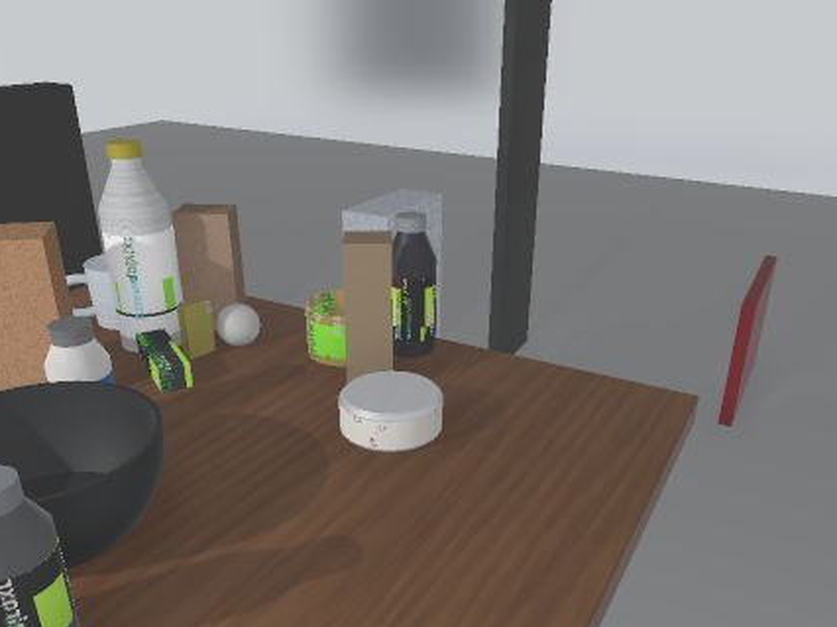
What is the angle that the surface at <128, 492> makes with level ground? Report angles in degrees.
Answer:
82
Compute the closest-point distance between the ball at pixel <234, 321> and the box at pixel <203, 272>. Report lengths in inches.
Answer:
0.4
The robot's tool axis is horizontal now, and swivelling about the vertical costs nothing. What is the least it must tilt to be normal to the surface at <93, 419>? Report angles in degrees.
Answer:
13
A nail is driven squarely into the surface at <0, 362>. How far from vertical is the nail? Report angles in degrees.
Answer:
90
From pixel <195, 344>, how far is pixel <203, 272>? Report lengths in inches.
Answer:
3.3
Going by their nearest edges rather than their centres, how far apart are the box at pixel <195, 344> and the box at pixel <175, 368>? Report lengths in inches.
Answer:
0.4
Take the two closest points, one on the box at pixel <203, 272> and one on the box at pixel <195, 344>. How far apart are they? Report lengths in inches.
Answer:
1.6
